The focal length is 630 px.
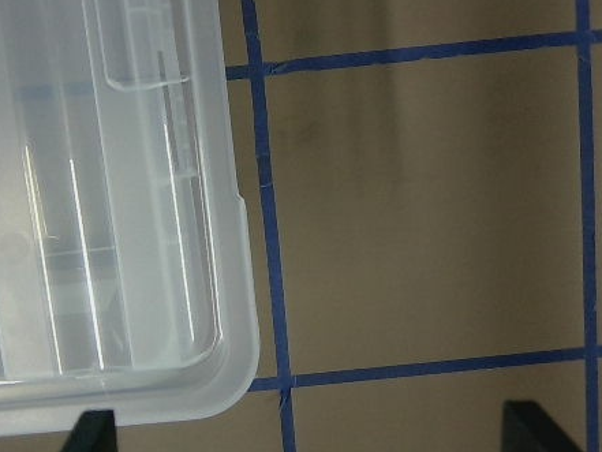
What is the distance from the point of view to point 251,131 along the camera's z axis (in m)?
0.458

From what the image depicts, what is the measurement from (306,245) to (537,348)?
0.642ft

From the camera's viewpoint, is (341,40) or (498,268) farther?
(498,268)

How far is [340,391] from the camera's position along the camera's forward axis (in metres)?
0.501

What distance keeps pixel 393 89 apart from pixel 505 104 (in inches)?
3.24

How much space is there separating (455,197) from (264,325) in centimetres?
17.2

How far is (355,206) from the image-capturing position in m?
0.474

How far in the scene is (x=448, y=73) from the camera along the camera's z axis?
461 mm

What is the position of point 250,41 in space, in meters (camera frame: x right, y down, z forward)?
(-0.036, -0.132, 0.446)

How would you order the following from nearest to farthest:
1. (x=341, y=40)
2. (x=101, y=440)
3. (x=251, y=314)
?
1. (x=101, y=440)
2. (x=251, y=314)
3. (x=341, y=40)

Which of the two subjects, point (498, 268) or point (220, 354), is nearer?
point (220, 354)

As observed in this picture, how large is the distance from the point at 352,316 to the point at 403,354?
0.050 metres

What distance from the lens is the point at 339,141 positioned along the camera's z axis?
18.28 inches

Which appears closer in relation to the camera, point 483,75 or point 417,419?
point 483,75

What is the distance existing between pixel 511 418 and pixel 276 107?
34.2cm

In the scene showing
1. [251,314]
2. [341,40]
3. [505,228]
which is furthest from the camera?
[505,228]

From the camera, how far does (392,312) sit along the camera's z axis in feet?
1.615

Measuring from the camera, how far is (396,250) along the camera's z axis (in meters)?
0.483

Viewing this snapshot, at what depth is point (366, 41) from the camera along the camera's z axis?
0.452 meters

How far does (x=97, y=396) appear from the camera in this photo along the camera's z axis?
1.006ft

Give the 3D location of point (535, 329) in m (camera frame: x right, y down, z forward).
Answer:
(0.179, 0.079, 0.503)

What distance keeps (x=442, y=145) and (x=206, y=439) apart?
288 mm

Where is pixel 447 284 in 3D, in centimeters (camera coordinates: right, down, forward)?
(11.0, 4.4, 49.1)
